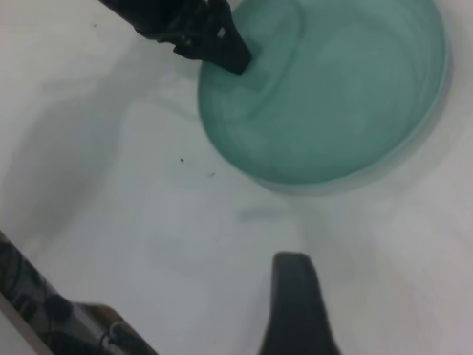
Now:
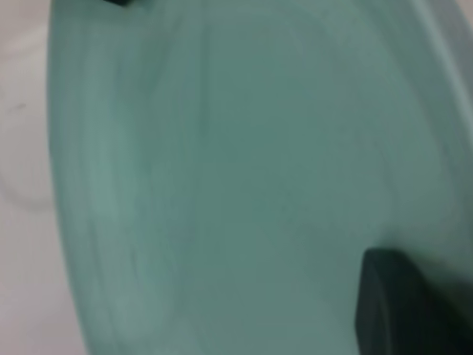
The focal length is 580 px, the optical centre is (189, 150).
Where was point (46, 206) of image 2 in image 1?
[259, 253]
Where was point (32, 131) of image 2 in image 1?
[229, 191]
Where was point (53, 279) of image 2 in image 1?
hidden
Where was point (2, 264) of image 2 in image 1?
[230, 311]
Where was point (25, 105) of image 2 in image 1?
[217, 170]
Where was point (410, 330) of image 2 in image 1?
on the gripper
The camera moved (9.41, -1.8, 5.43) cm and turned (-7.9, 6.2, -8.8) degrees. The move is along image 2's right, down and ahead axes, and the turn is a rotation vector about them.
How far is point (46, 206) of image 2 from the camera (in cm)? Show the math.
Match in image 1: (259, 253)
Lens distortion: small
Without the rotation = (259, 253) rotated by (7.9, -6.2, 8.8) degrees = (185, 176)
Disparity in x = 185 - 46 = 139 px
Pixels from centre = 185 - 189 = -4 px
Depth = (focal length × move right - pixels from centre × move ahead) / disparity = (580 × 9.41 - (-4) × 5.43) / 139 = (5457.8 - (-21.72)) / 139 = 5479.52 / 139 = 39.4 cm
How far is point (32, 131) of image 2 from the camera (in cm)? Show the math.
Match in image 1: (229, 191)
Lens distortion: small
Without the rotation = (229, 191) rotated by (7.9, -6.2, 8.8) degrees = (166, 112)
Disparity in x = 166 - 32 = 134 px
Pixels from centre = 166 - 189 = -23 px
Depth = (focal length × move right - pixels from centre × move ahead) / disparity = (580 × 9.41 - (-23) × 5.43) / 134 = (5457.8 - (-124.89)) / 134 = 5582.69 / 134 = 41.7 cm
